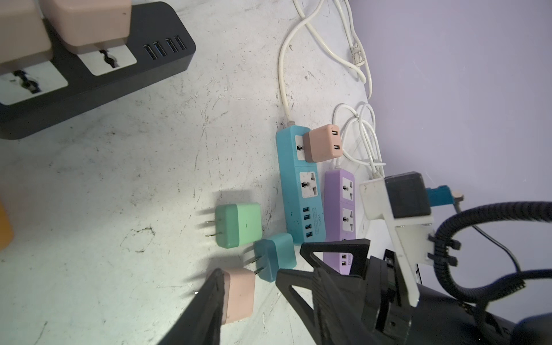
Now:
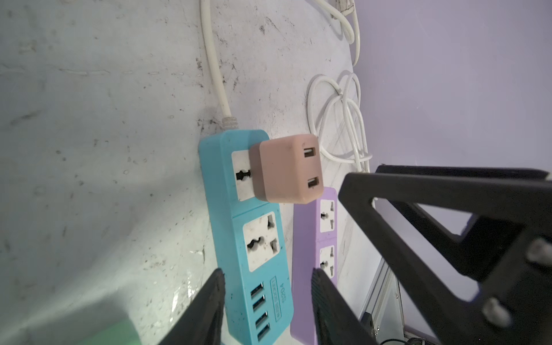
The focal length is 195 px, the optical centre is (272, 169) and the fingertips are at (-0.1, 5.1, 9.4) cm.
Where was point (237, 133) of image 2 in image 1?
[297, 127]
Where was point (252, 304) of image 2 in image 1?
[303, 215]
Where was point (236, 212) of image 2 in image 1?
[296, 164]
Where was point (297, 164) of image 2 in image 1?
[329, 137]
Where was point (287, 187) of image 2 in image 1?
[323, 150]
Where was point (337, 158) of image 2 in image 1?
[356, 160]
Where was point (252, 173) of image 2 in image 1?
[304, 148]
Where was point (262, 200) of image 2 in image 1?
[309, 162]
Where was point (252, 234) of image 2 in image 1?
[303, 178]
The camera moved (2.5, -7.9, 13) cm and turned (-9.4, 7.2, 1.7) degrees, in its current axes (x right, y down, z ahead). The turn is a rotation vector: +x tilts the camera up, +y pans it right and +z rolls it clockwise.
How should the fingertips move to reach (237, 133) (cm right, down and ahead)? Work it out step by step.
Same point in image 1: (297, 127)
Lens distortion: small
Corrected for the turn = (297, 127) rotated by (9.4, -7.2, -1.7) degrees = (271, 92)
Disparity in y = 92 - 133 = -41 px
Pixels from centre = 92 - 169 = -77 px
Depth = (focal length · move down - pixels from centre · move ahead) / disparity = (195 · (-7.9) - (-77) · 13) / (-41) = (-1540.5 - (-1001)) / (-41) = -539.5 / (-41) = 13.2 cm
Right of the camera = (x - centre x) · depth / focal length = (237 - 272) · 13.2 / 195 = -2.4 cm
Down from the camera = (y - centre y) · depth / focal length = (133 - 169) · 13.2 / 195 = -2.4 cm
Offset = (right, down, depth) - fingertips = (-2.4, -2.4, 13.2) - (-0.1, 5.1, 9.4) = (-2.3, -7.5, 3.8) cm
Would closing now pinch that exact spot? no
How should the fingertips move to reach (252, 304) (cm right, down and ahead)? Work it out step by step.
Same point in image 1: (303, 215)
Lens distortion: small
Corrected for the turn = (303, 215) rotated by (9.4, -7.2, -1.7) degrees = (279, 181)
Disparity in y = 181 - 304 = -123 px
Pixels from centre = 181 - 169 = 12 px
Depth = (focal length · move down - pixels from centre · move ahead) / disparity = (195 · (-7.9) - 12 · 13) / (-123) = (-1540.5 - 156) / (-123) = -1696.5 / (-123) = 13.8 cm
Right of the camera ≈ -1.4 cm
Down from the camera ≈ 9.0 cm
Offset = (right, down, depth) - fingertips = (-1.4, 9.0, 13.8) - (-0.1, 5.1, 9.4) = (-1.3, 3.9, 4.4) cm
Would closing now pinch that exact spot? no
